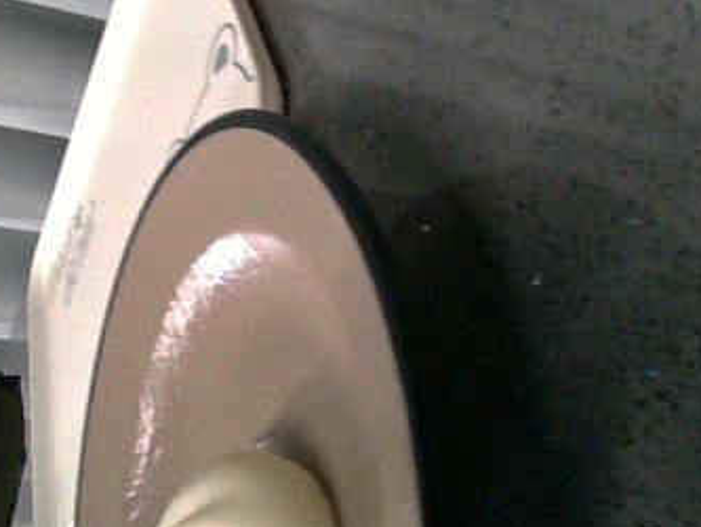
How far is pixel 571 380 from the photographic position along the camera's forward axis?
178 mm

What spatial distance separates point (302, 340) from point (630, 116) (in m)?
0.104

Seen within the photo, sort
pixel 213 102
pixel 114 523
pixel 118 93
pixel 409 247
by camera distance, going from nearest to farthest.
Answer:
pixel 409 247, pixel 114 523, pixel 213 102, pixel 118 93

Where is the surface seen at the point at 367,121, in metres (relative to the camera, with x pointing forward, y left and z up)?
(0.260, -0.005, 0.044)

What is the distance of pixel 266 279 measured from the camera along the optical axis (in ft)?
0.799

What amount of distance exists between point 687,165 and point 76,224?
0.501m

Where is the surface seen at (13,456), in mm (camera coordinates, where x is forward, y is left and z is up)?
(96, 39, -22)

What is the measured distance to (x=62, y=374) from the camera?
1.897 ft

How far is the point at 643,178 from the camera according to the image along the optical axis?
0.167 metres

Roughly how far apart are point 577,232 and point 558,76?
0.036m

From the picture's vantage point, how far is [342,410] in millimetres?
207

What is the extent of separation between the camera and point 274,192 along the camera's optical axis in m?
0.213

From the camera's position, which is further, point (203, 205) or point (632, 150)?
point (203, 205)

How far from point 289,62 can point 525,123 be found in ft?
0.459

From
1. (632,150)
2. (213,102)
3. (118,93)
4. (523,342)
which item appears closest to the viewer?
(632,150)

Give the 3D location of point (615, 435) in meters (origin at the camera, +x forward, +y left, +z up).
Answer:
(0.167, -0.050, -0.033)

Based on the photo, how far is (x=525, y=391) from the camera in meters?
0.190

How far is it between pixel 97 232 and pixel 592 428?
1.375 ft

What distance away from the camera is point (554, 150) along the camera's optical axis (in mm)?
188

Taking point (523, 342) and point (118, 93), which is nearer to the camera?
point (523, 342)

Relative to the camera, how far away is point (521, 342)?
19.3 cm

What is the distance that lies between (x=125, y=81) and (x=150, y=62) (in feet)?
0.175

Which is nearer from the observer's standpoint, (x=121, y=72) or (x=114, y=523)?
(x=114, y=523)
